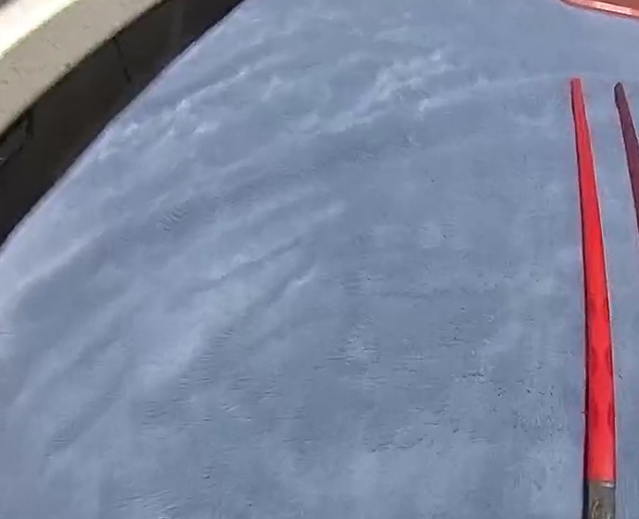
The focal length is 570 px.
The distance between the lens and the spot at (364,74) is 27.9 cm.
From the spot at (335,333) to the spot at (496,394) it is 5.1 cm.
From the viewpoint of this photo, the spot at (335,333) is 16.8 cm away.
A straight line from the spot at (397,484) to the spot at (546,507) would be 3.8 cm long.
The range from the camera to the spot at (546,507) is 12.0 cm.
